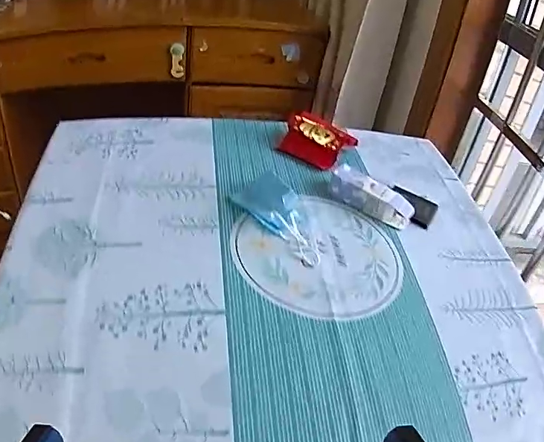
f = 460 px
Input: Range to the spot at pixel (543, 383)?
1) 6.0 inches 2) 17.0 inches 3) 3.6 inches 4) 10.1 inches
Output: 2) 17.0 inches
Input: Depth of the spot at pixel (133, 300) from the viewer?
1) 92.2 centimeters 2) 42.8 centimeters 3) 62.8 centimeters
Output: 2) 42.8 centimeters
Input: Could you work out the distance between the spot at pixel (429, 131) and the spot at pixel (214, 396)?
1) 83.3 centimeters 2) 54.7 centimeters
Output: 1) 83.3 centimeters
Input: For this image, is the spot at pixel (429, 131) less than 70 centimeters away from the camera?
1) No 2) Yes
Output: 1) No
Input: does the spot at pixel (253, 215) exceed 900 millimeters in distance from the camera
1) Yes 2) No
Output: 2) No
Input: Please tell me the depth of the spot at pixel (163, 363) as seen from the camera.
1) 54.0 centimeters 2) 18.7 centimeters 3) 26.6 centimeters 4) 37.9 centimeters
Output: 4) 37.9 centimeters
